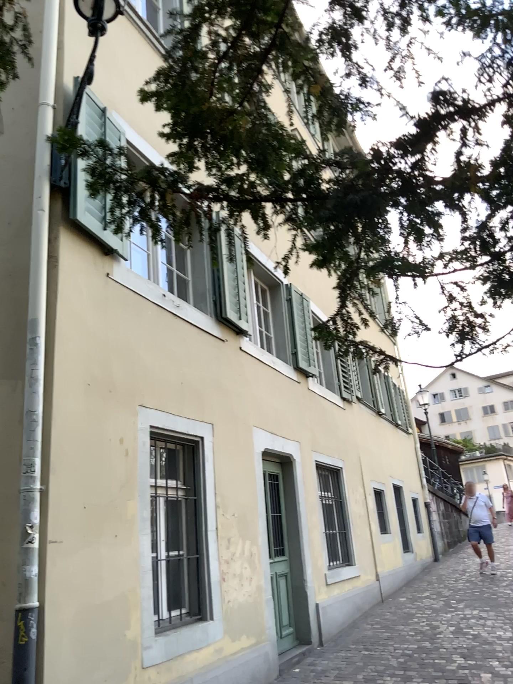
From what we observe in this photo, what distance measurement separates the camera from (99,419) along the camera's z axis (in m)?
3.81

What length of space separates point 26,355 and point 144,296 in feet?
4.38

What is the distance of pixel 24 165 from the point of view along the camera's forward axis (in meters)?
3.84

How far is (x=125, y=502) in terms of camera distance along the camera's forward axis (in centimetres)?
390

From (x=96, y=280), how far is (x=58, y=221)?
51 cm

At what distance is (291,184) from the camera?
1716 millimetres

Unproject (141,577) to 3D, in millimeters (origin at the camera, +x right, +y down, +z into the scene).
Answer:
(-785, 1605, 3855)

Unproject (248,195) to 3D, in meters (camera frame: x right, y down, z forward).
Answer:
(-0.03, -0.46, 1.82)

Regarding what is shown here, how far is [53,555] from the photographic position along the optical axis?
317 cm

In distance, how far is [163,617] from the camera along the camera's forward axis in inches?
162

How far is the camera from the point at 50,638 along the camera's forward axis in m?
3.04

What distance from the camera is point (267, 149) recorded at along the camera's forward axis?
1.98m

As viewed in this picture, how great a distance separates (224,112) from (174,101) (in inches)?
11.6

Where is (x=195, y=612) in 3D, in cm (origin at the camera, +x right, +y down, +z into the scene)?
(-50, 217, 454)

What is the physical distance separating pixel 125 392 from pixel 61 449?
0.83 meters

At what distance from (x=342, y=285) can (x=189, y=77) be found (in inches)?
32.9

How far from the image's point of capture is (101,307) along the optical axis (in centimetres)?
409

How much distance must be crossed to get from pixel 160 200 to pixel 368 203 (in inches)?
45.6
